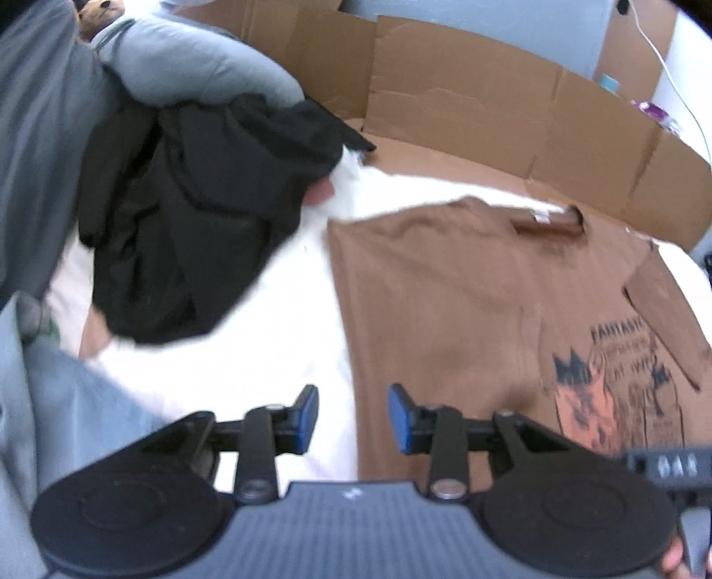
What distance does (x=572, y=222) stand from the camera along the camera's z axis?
353mm

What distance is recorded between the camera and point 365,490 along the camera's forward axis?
0.061m

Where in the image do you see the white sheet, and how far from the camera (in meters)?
[276,338], 0.232 meters

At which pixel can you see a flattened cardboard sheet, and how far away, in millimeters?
(467, 111), 416 millimeters

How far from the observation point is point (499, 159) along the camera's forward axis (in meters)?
0.458

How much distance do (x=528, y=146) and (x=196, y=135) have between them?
0.472m

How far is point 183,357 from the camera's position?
21.7 centimetres

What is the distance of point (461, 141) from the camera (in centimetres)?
45.7

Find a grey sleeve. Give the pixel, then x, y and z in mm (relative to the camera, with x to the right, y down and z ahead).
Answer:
(191, 67), at (-143, -222, 206)

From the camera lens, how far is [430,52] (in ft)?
1.176

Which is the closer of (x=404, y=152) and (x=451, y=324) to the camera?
(x=451, y=324)

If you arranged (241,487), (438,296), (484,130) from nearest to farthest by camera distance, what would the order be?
(241,487) → (438,296) → (484,130)

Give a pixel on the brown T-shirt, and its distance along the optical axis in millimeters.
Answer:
(445, 311), 263 millimeters

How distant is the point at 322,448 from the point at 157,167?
257 millimetres

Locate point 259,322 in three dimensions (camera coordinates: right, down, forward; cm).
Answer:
(-6.7, 0.5, 23.6)

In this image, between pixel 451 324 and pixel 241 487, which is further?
pixel 451 324

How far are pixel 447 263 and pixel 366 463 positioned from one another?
19.3 centimetres

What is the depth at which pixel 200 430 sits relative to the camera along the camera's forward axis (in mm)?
80

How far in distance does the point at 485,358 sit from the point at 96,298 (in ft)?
1.080

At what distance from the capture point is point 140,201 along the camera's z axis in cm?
22.2

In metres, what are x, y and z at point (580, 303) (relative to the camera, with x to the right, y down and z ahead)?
(0.238, -0.013, 0.285)
